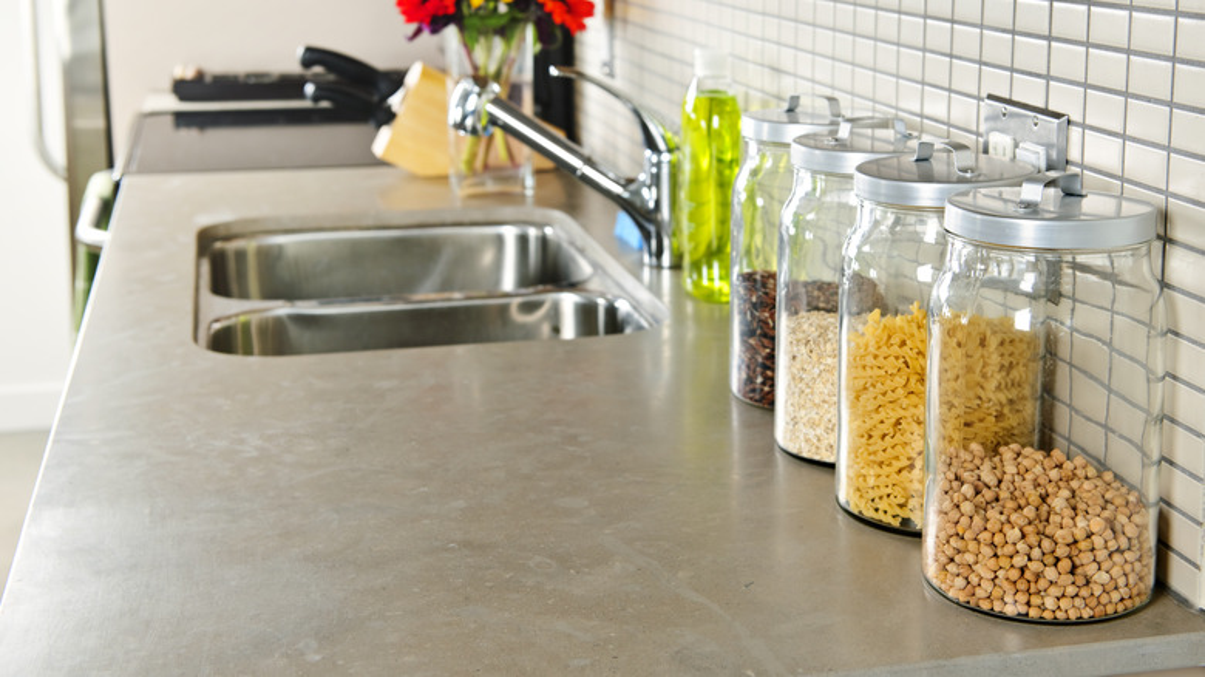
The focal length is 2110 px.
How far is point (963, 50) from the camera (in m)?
1.53
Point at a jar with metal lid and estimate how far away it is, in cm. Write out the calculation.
Pixel: (1043, 402)
Endpoints: (1040, 619), (1052, 173)
Apparent size = sqrt((1052 - 1040)^2 + (619 - 173)^2) = 446 px
Real size: about 26.7 cm
Distance = focal length * real size / apparent size = 2110 * 26.7 / 446 = 126.3 cm
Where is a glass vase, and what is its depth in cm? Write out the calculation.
Pixel: (515, 87)
Endpoints: (492, 33), (492, 192)
Apparent size = 192 - 33 = 159 px
Real size: about 19.8 cm
Distance = focal length * real size / apparent size = 2110 * 19.8 / 159 = 262.8 cm
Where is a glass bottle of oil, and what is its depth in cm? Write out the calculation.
Pixel: (706, 178)
Endpoints: (703, 299), (712, 51)
Apparent size = sqrt((712 - 703)^2 + (299 - 51)^2) = 248 px
Real size: about 23.9 cm
Distance = focal length * real size / apparent size = 2110 * 23.9 / 248 = 203.3 cm
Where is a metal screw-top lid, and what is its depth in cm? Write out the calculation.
Pixel: (1049, 215)
Endpoints: (946, 210), (1154, 220)
Apparent size = sqrt((1154 - 946)^2 + (220 - 210)^2) = 208 px
Real size: about 12.1 cm
Distance = focal length * real size / apparent size = 2110 * 12.1 / 208 = 122.7 cm
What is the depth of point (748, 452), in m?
1.54
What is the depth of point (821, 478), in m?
1.49
